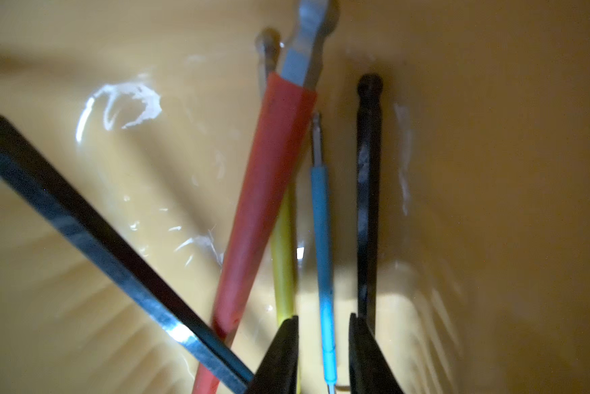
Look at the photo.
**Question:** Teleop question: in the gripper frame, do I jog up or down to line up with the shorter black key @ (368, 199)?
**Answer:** up

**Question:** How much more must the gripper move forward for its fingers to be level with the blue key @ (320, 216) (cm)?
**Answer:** roughly 0.8 cm

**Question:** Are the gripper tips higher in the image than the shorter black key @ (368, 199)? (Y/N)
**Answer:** N

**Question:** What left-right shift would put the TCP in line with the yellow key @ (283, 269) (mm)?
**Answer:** left by 15 mm

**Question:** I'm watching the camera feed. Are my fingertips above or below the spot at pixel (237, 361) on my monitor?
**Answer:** above

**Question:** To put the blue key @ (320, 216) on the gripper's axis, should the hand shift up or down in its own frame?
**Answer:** up

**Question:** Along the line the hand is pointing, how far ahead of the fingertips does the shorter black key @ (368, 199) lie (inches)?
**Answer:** roughly 0.4 in

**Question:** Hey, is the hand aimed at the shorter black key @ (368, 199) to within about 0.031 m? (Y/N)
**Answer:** N

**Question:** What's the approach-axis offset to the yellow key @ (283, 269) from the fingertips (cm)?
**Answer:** roughly 0.6 cm

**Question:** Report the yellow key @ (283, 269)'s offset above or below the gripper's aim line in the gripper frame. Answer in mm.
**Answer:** up by 23 mm

